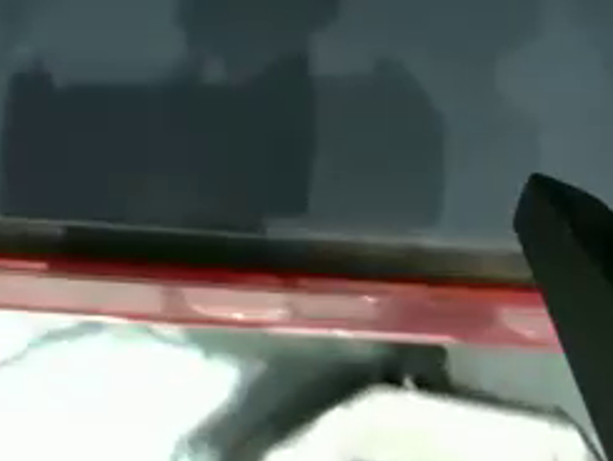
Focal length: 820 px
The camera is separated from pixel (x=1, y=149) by 7.6 in.
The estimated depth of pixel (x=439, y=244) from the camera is 8.4 in.
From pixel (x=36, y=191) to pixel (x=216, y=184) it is 1.8 in.
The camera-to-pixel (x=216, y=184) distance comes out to 8.0 in.
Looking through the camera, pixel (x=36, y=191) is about 7.7 in away.
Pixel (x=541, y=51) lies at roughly 8.6 in from the camera.
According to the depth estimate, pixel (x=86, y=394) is 8.8 in from the camera.
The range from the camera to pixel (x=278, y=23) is 8.1 in.
